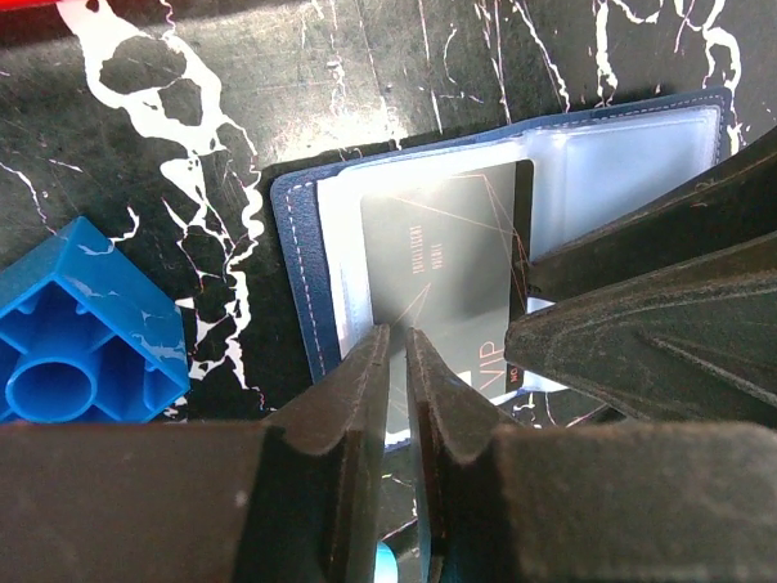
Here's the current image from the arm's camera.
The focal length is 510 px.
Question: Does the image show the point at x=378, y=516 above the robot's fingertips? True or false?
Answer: False

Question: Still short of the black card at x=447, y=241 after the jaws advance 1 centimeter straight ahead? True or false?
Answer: True

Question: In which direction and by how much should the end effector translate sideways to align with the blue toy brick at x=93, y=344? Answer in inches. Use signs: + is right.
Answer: -2.1

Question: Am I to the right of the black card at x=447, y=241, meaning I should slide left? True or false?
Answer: False

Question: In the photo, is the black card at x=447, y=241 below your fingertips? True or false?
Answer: False

